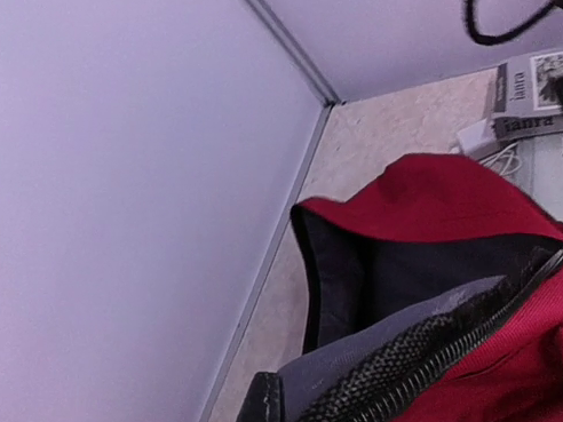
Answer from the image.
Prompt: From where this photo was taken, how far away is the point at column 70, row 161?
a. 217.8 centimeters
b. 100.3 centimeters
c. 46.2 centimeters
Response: c

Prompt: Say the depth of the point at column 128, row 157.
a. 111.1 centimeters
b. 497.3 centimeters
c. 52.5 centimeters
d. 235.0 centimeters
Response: c

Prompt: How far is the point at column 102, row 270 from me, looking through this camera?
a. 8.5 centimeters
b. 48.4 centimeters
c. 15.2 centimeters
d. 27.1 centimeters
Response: b

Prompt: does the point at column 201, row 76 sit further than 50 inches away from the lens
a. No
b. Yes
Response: a

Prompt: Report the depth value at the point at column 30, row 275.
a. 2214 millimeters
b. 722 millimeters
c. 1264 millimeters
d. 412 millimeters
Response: d

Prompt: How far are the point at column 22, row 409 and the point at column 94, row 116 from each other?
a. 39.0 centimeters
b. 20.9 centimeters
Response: a

